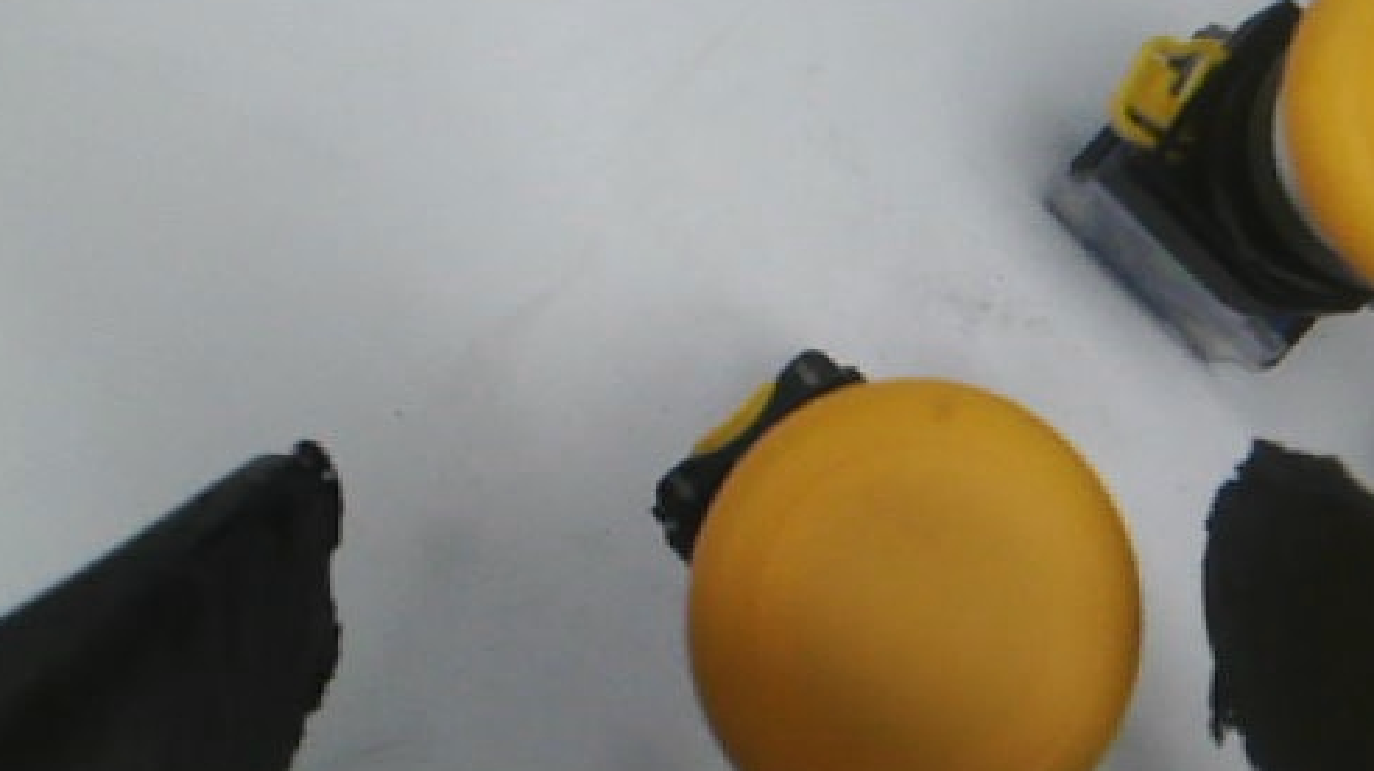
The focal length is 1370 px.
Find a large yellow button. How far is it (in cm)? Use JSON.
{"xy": [911, 629], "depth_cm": 11.2}
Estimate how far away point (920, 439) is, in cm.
11.5
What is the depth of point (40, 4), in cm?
18.3
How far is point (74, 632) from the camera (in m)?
0.077
